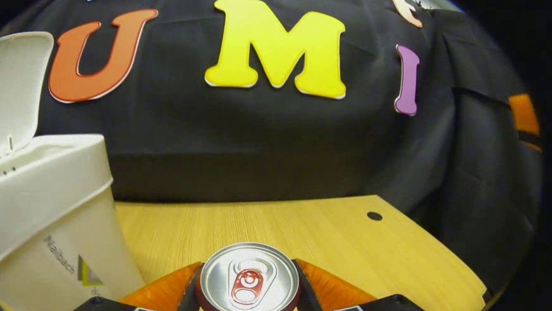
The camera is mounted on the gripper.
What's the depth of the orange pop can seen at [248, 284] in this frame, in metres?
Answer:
about 0.097 m
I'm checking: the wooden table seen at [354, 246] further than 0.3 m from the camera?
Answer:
yes
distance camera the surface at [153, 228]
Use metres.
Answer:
about 0.357 m
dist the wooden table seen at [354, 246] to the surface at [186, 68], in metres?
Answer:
about 0.586 m
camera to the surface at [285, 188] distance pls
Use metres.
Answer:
about 0.549 m
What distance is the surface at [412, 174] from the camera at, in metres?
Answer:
about 0.717 m
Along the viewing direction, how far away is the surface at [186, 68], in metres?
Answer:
about 0.376 m
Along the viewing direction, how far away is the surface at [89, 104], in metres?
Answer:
about 0.295 m
